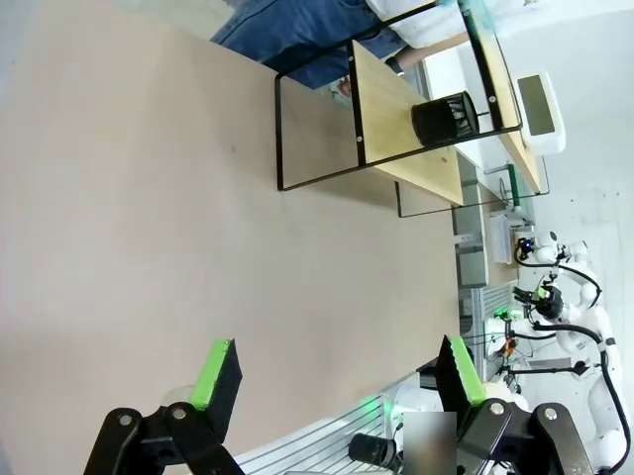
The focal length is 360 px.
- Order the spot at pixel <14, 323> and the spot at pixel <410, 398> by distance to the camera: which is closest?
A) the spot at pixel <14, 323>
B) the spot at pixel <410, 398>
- A
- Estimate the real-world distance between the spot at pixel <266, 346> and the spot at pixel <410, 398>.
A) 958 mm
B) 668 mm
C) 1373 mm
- B
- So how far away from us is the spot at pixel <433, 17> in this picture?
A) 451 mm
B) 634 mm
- B
